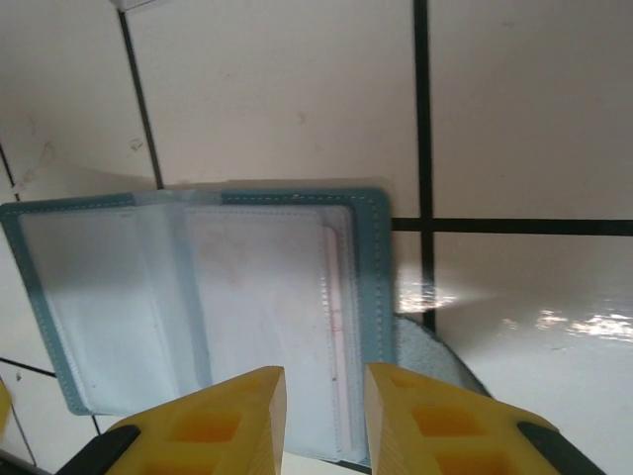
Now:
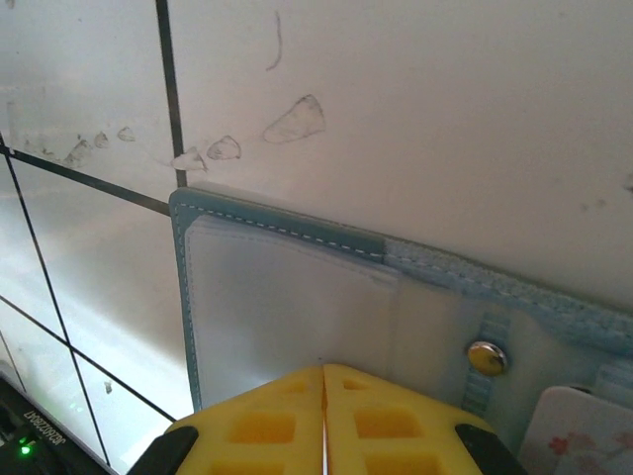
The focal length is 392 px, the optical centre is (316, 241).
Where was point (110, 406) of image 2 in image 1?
[23, 396]
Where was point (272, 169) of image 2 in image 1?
[47, 179]
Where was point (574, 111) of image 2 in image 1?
[109, 126]
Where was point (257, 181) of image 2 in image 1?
[44, 187]
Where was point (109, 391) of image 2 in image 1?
[19, 379]
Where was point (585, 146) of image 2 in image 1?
[116, 137]
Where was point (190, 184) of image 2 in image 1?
[21, 199]
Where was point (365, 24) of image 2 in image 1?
[53, 111]
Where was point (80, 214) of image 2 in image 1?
out of view
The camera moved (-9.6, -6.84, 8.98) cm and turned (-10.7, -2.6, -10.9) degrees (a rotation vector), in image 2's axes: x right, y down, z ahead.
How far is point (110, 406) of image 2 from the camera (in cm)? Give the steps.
Same point in image 1: (23, 396)
Lens distortion: small
With the camera's turn undone = (23, 396) rotated by (10.7, 2.6, 10.9) degrees = (45, 262)
Parallax in y = 262 - 406 = -144 px
Pixels from centre = 262 - 241 = 21 px
Depth = (focal length * move down - pixels from centre * move ahead) / parallax = (392 * (-6.84) - 21 * 8.98) / (-144) = (-2681.28 - 188.58) / (-144) = -2869.86 / (-144) = 19.9 cm
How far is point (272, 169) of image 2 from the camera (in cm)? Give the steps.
Same point in image 1: (47, 179)
Lens distortion: small
With the camera's turn undone = (47, 179) rotated by (10.7, 2.6, 10.9) degrees = (81, 53)
Parallax in x = 81 - 272 = -191 px
Pixels from centre = 81 - 316 = -235 px
Depth = (focal length * move right - pixels from centre * move ahead) / parallax = (392 * (-9.6) - (-235) * 8.98) / (-191) = (-3763.2 - (-2110.3)) / (-191) = -1652.9 / (-191) = 8.7 cm
